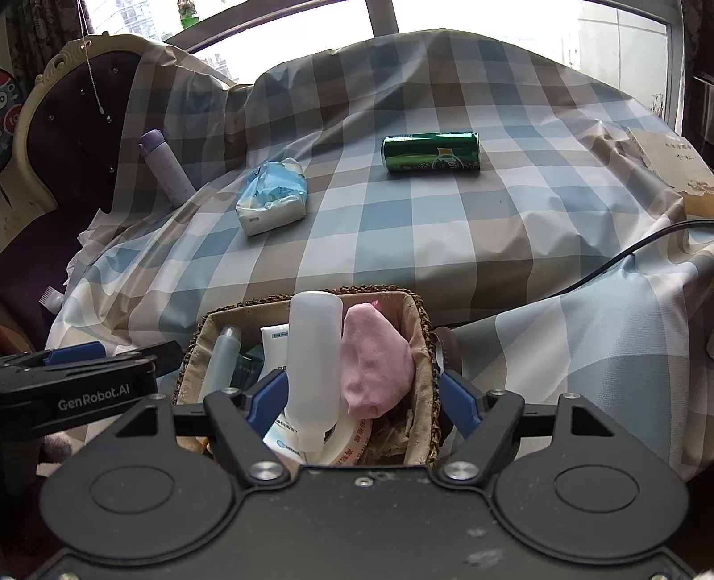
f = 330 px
Q1. I'm trying to figure out if the spot at pixel [259, 175] or the spot at pixel [164, 102] is closer to the camera. Which? Format: JSON
A1. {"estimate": "spot at pixel [259, 175]"}

Q2. how far is the spot at pixel [259, 175] from the spot at pixel [277, 296] in real life
Give it in meters. A rough figure will do. Format: JSON
A2. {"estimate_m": 0.23}

Q3. Is the distance from the camera to the spot at pixel [362, 37] smaller than the distance from the camera to the spot at pixel [559, 175]? Format: JSON
A3. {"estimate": false}

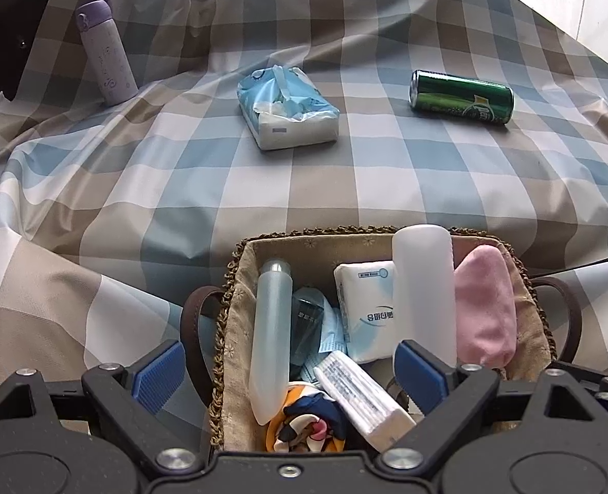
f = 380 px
Q4. I'm trying to figure out if the spot at pixel [545, 430] or the spot at pixel [108, 374] is closer to the camera. Which? Format: JSON
A4. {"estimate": "spot at pixel [545, 430]"}

Q5. how far is the spot at pixel [139, 123] from the spot at pixel [117, 326] in real life
Give it in meters. A rough figure will do. Format: JSON
A5. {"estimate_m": 0.33}

Q6. Is the distance from the camera to the spot at pixel [126, 445] smaller than the distance from the camera to the spot at pixel [430, 219]? Format: JSON
A6. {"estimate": true}

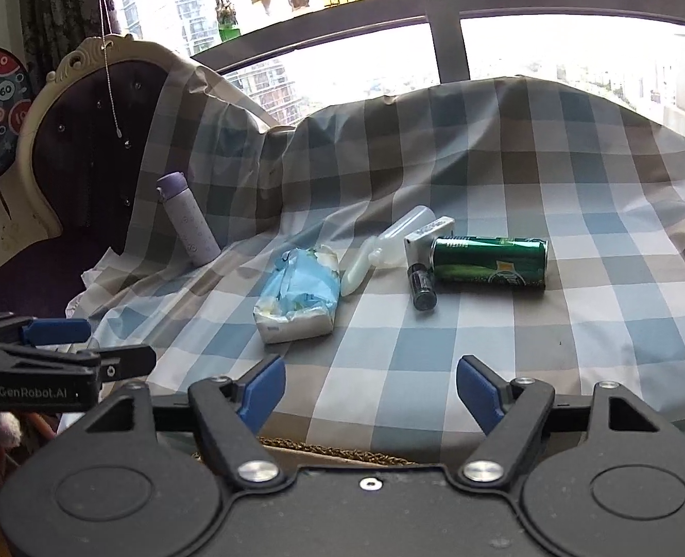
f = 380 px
Q7. I'm trying to figure out if the spot at pixel [234, 220] or the spot at pixel [245, 313] is closer to the camera. Which? Format: JSON
A7. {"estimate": "spot at pixel [245, 313]"}

Q8. how far is the spot at pixel [413, 38] from the spot at pixel [245, 313] in real life
Give it in meters. A rough figure will do. Format: JSON
A8. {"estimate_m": 0.75}

Q9. Is the distance from the camera to the spot at pixel [413, 38] smaller than the distance from the camera to the spot at pixel [595, 365]? Format: JSON
A9. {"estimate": false}

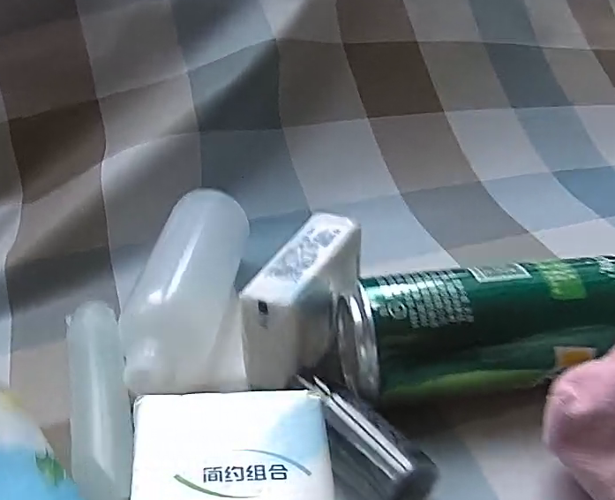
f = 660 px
Q10. I'm trying to figure out if the spot at pixel [522, 291] or the spot at pixel [590, 472] is closer to the camera. Which? Format: JSON
A10. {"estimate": "spot at pixel [590, 472]"}

Q11. how far is the spot at pixel [13, 184] from the spot at pixel [590, 472] in real life
Give it in meters. A rough figure will do. Format: JSON
A11. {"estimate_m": 0.37}

Q12. Is the distance from the camera to the spot at pixel [324, 367] smaller than the distance from the camera to the spot at pixel [478, 16]? Format: JSON
A12. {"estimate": true}

